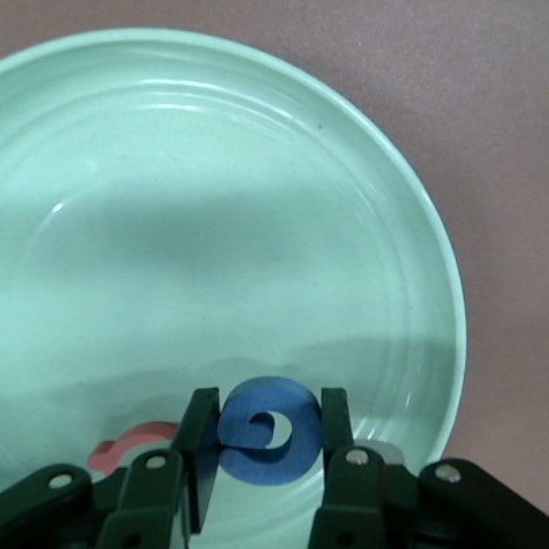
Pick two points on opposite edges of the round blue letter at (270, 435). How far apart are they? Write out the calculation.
Physical span ≈ 3.0 cm
Opposite edges: (270, 377), (270, 484)
Span in pixels = 484 − 377 = 107 px
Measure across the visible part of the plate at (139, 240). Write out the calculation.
Physical span ≈ 13.4 cm
Opposite edges: (125, 30), (172, 421)
Span in pixels = √((172 − 125)² + (421 − 30)²) = 394 px
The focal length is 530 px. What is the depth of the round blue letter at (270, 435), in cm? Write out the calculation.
Distance from the camera = focal length × physical span / span in pixels = 530 × 3.0 / 107 = 14.9 cm
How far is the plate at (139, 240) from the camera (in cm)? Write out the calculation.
Distance from the camera = focal length × physical span / span in pixels = 530 × 13.4 / 394 = 18.0 cm
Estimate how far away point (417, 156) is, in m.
0.181
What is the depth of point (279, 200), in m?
0.179
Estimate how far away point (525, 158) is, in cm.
18.1
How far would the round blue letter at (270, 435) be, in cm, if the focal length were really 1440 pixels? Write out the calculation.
Distance from the camera = focal length × physical span / span in pixels = 1440 × 3.0 / 107 = 40.4 cm
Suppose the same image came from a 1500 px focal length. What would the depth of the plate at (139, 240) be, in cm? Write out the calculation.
Distance from the camera = focal length × physical span / span in pixels = 1500 × 13.4 / 394 = 51.0 cm
